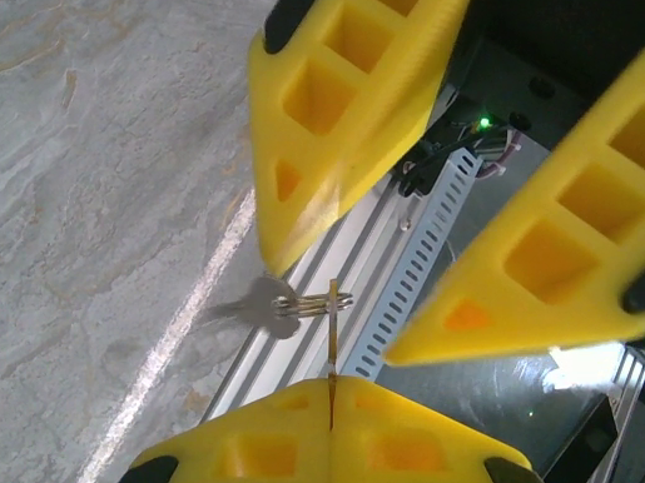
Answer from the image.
**Question:** Camera-to-point [605, 364] range? A rough figure will do. Tell me briefly.
**Answer:** Estimated at 66 cm.

**Question:** What's the distance to point [327, 115] from the camera position? A rough figure will do. Answer in a sentence.
**Answer:** It's 9 cm away.

**Question:** Camera-to-point [640, 434] range? A rough figure will do. Tell me briefly.
**Answer:** Depth: 83 cm.

**Question:** Depth reading at point [398, 399]? A rough figure will do. Tell me briefly.
**Answer:** Maybe 8 cm.

**Question:** depth of point [436, 379]
A rough figure will do. Answer in a sentence.
**Answer:** Point [436, 379] sits about 49 cm away.

**Question:** Find the distance between point [486, 219] and the camera. A rough figure will do. Tell me briefly.
**Answer:** Roughly 51 cm.

**Question:** Depth reading at point [507, 243]? A rough figure will do. Tell me briefly.
**Answer:** 7 cm, roughly.

